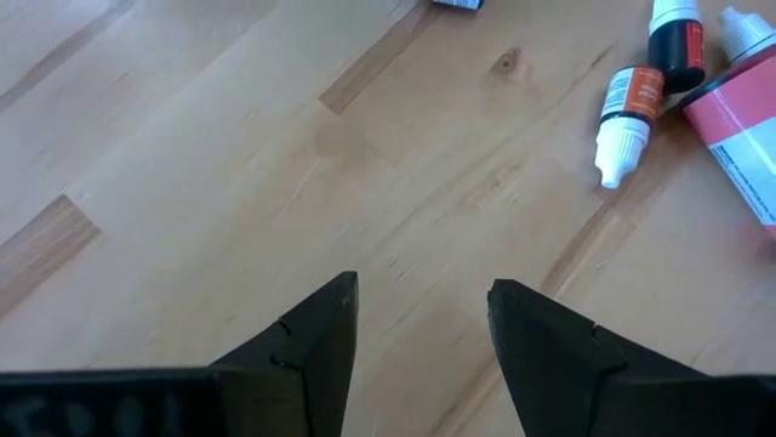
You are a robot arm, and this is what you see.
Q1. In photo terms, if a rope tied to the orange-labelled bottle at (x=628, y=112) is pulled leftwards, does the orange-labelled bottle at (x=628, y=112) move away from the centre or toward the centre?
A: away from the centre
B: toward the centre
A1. B

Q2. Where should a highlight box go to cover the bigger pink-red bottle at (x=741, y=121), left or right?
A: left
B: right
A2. B

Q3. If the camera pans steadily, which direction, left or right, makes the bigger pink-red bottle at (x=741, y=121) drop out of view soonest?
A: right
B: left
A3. B

